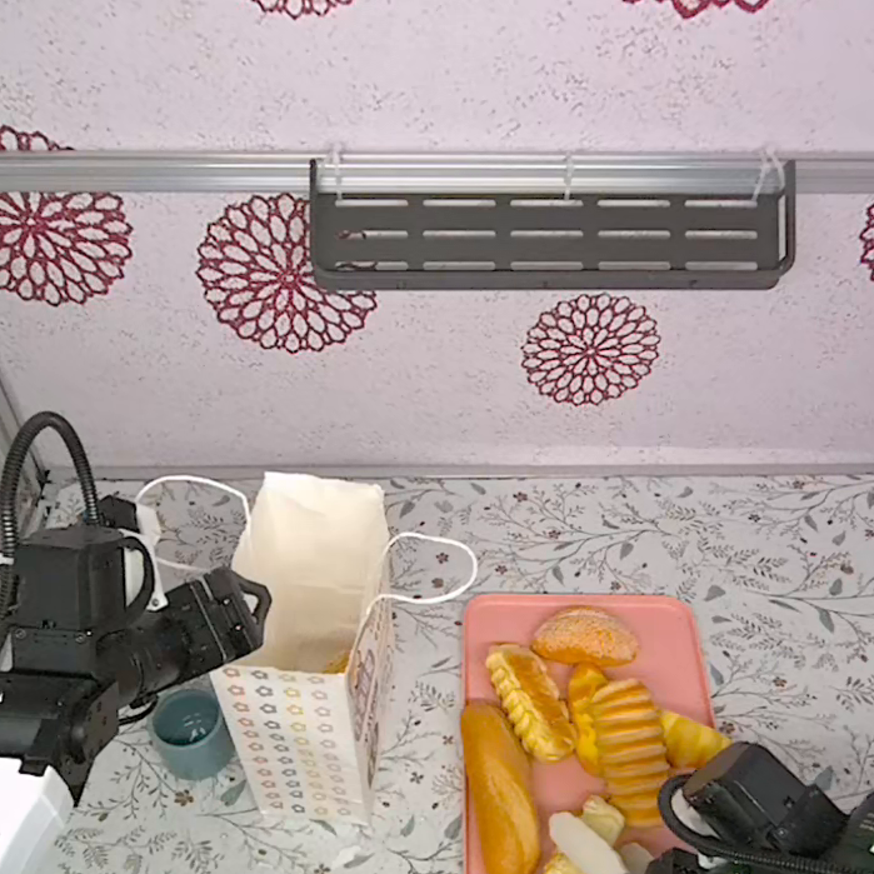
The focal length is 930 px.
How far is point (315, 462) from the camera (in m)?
1.26
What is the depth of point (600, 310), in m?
1.11
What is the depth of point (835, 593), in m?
1.12
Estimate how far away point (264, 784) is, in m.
0.88
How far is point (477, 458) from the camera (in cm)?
127.4
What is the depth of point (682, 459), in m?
1.29
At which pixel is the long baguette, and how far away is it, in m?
(505, 783), 0.898 m
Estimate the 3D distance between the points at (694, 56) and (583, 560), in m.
0.55
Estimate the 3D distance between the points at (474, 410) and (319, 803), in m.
0.56
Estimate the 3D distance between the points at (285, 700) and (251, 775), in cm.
14.8
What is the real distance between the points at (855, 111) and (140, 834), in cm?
100.6
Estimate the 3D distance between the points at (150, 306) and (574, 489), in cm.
57.3
